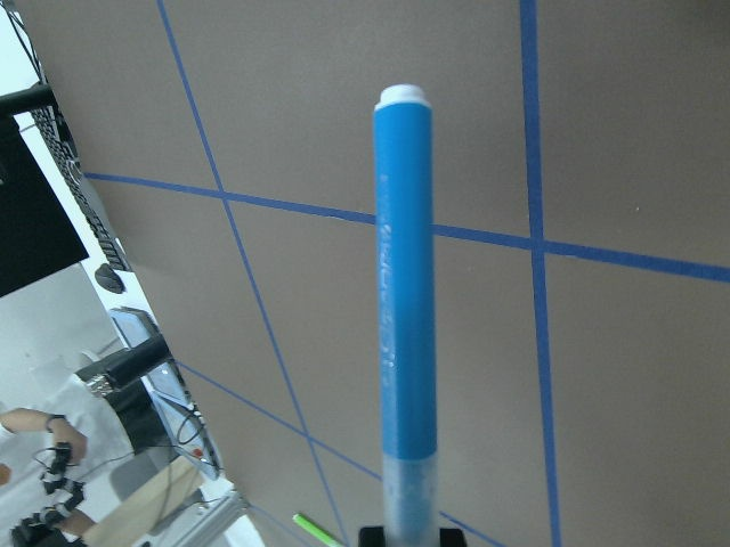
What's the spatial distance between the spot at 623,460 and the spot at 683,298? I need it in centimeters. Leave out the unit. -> 16.5
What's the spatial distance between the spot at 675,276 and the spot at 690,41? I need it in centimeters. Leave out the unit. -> 13.6
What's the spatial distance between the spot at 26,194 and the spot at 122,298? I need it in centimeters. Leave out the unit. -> 55.5
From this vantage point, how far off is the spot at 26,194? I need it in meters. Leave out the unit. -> 0.968
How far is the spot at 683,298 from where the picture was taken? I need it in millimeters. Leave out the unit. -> 327
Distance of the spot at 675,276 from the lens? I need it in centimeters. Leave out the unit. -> 32.4
